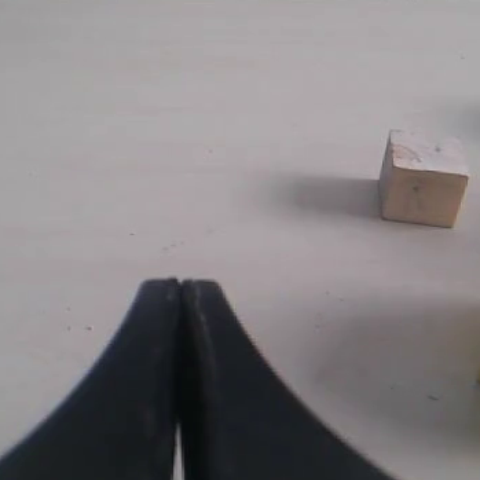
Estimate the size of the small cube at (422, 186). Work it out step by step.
Actual size ≈ 5.0 cm
Endpoints: (417, 223), (429, 138)
Size in the image = √((429 - 417)² + (223 - 138)²) = 86 px
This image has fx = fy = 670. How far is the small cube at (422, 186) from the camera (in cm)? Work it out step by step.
Distance = focal length · actual size / size in the image = 670 · 5.0 / 86 = 39.0 cm
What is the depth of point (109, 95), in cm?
51.4
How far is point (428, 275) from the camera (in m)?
0.361
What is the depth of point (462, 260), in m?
0.370
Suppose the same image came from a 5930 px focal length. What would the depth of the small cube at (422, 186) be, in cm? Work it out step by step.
Distance = focal length · actual size / size in the image = 5930 · 5.0 / 86 = 344.8 cm
